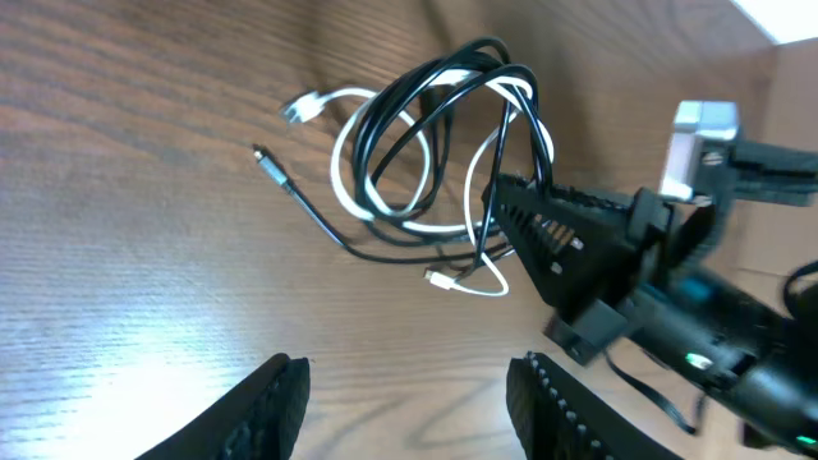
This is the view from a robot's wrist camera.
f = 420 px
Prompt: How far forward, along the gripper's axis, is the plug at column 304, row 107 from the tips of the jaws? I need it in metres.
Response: 0.222 metres

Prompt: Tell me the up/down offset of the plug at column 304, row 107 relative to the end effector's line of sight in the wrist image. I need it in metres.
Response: up by 0.022 metres

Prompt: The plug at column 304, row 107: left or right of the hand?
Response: left

